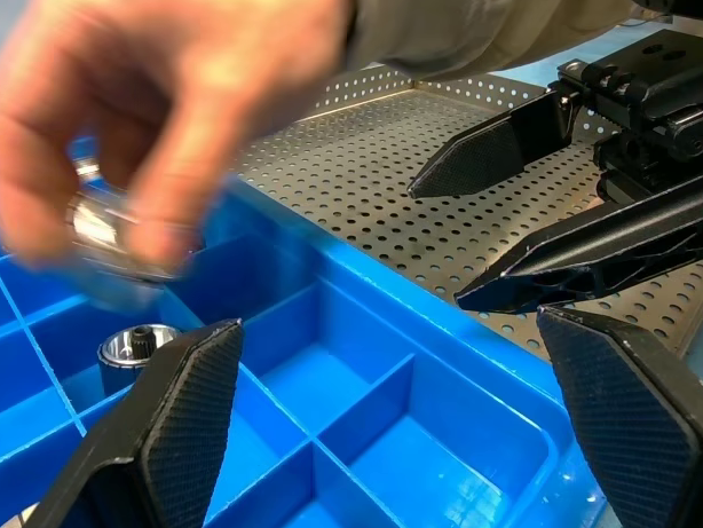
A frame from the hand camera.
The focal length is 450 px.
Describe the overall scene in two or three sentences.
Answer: A blurry hand holds a shiny metal object over a blue tray divided into compartments, one of which holds a small cylindrical metal part. Black gripper fingers with textured pads reach in from the bottom of the view, and another black gripper is at the right. Behind them is a metal tray full of small round holes.
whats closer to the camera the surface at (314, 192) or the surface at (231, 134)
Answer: The surface at (231, 134) is closest.
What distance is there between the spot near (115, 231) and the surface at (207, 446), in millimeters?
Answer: roughly 76 mm
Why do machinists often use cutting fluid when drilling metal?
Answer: It cools and lubricates the drill bit, which helps it cut cleanly and last longer.
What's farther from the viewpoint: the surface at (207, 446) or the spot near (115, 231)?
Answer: The spot near (115, 231) sits farther back.
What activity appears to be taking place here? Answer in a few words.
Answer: Sorting metal parts into compartments
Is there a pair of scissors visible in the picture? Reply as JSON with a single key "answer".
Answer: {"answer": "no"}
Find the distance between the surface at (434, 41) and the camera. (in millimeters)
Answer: About 179 mm.
